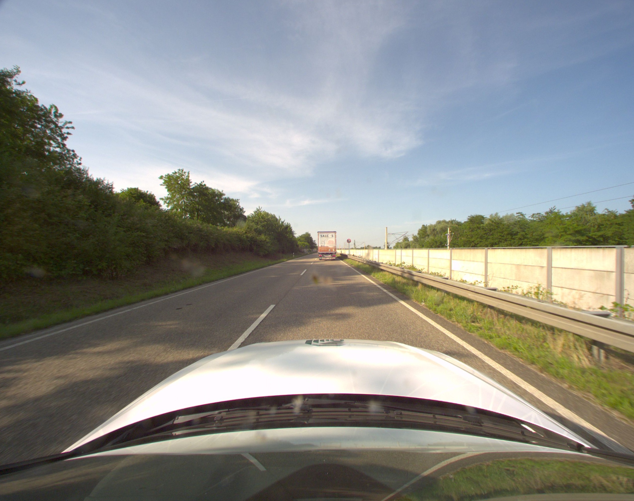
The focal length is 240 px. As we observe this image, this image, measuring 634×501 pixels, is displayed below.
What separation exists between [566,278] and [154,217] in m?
23.6

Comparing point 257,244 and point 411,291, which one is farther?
point 257,244

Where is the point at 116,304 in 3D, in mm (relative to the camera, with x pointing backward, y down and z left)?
(-6419, 1474, 5549)

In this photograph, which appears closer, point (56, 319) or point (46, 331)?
point (46, 331)

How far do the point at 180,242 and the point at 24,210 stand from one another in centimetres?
1008

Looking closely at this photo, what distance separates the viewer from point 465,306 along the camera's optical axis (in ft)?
18.9

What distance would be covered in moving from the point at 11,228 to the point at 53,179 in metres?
4.63

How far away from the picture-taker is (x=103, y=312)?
5.97 m

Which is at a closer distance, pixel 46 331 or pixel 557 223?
pixel 46 331

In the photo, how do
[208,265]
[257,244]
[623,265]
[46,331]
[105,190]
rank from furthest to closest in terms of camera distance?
[257,244], [208,265], [105,190], [623,265], [46,331]

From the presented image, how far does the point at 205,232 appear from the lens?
22.6m

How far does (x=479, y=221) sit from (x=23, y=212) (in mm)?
90778

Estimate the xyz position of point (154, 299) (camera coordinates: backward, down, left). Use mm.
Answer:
(-7483, 1578, 5256)

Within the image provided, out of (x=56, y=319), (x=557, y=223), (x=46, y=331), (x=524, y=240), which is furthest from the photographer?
(x=524, y=240)

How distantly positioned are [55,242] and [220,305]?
23.4 ft

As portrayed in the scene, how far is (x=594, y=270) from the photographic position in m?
10.8

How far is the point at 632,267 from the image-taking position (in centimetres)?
926

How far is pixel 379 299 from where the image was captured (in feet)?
24.1

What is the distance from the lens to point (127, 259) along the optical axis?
1167cm

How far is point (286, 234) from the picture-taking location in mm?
55044

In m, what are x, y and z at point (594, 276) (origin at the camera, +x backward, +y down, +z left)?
(-10.76, 1.21, -12.40)

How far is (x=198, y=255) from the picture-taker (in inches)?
833

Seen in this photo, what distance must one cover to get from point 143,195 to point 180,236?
74.8ft
